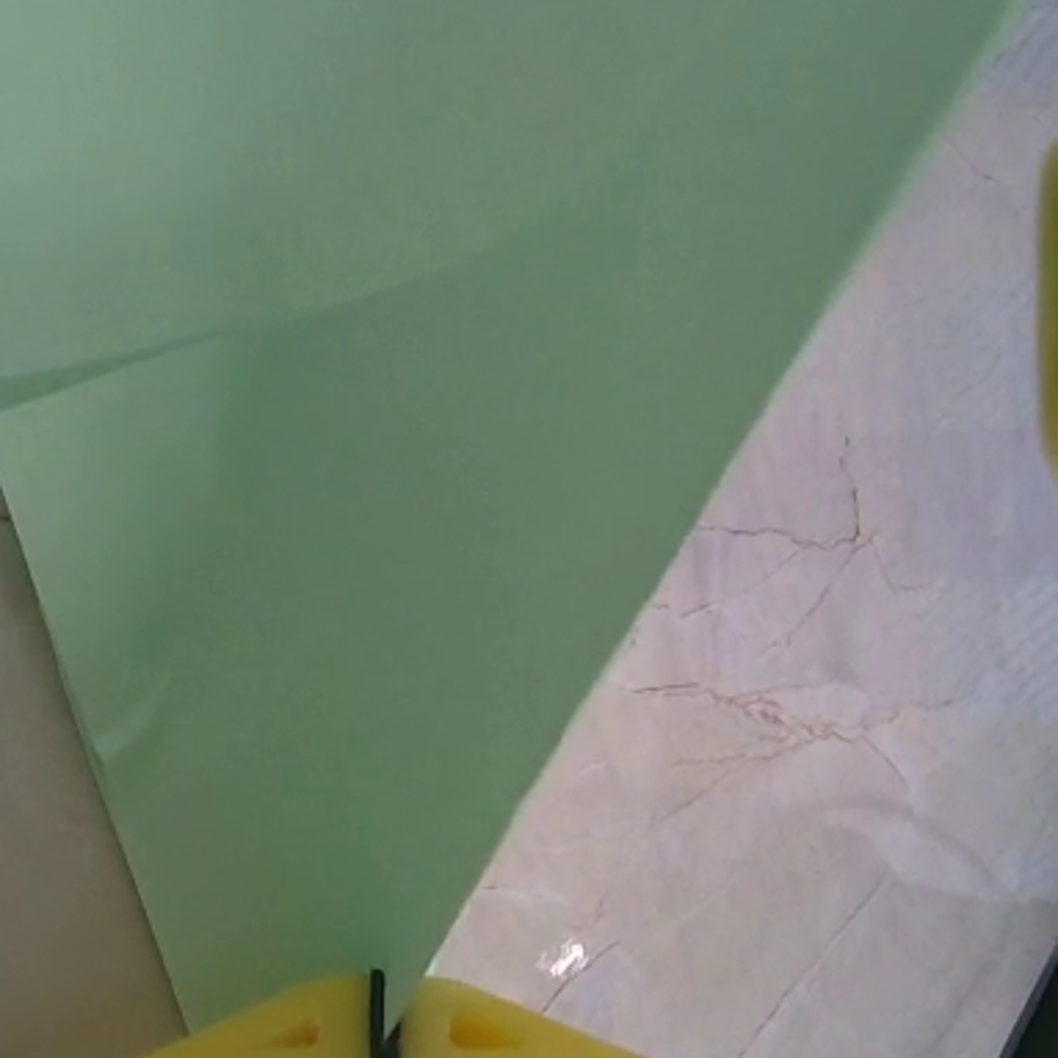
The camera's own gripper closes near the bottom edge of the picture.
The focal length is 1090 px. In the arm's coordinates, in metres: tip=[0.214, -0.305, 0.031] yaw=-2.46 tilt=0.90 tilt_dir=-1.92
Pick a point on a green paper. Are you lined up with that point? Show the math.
Green paper: at (393, 377)
Going straight down, the gripper lands at: (267, 994)
Offset right in the image ≈ 0.017 m
Offset up in the image ≈ 0.061 m
Image right, in the arm's axes = (cos(yaw), sin(yaw)) = (cos(-2.46), sin(-2.46)) = (-0.777, -0.630)
Image up, in the arm's axes = (-sin(yaw), cos(yaw)) = (0.630, -0.777)
Move = offset right × image right + offset up × image up = 0.017 × (-0.777, -0.630) + 0.061 × (0.630, -0.777) = (0.025, -0.058) m
New position = tip + move = (0.214, -0.305) + (0.025, -0.058) = (0.239, -0.363) m
Length of the move = √(0.025² + (-0.058)²) = 0.063 m
Lined up (within 0.02 m)? 0.063 ≥ 0.02, so no
